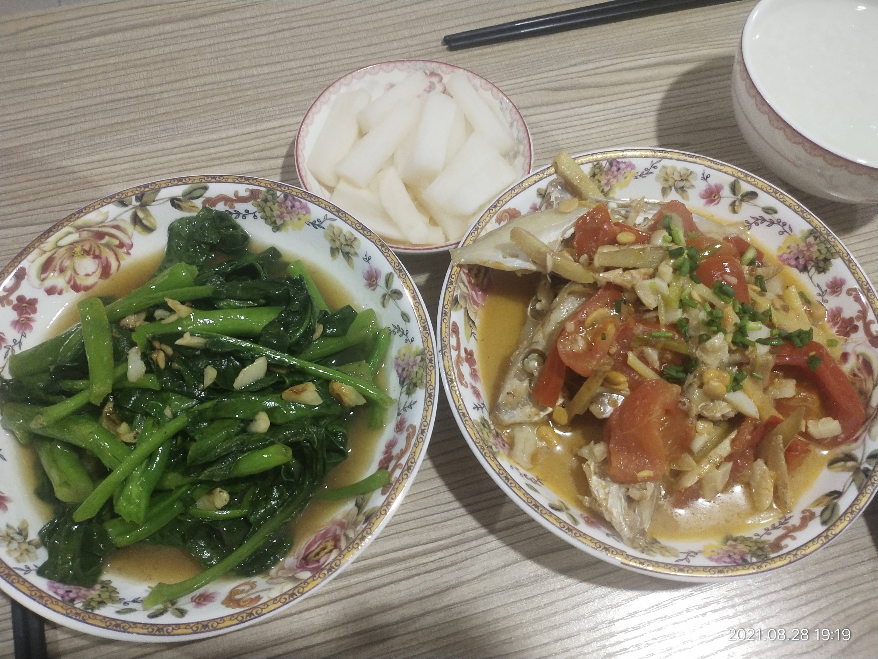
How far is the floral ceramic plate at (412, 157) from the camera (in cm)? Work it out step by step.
Opposite edges: (294, 152), (531, 152)
Real size ≈ 11.6 cm
Size in the image = 531 - 294 = 237 px
Focal length ≈ 760 px
Depth = focal length × real size / size in the image = 760 × 11.6 / 237 = 37.2 cm
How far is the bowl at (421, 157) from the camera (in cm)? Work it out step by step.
Opposite edges: (294, 155), (532, 155)
Real size ≈ 11.6 cm
Size in the image = 532 - 294 = 238 px
Depth = focal length × real size / size in the image = 760 × 11.6 / 238 = 37.0 cm
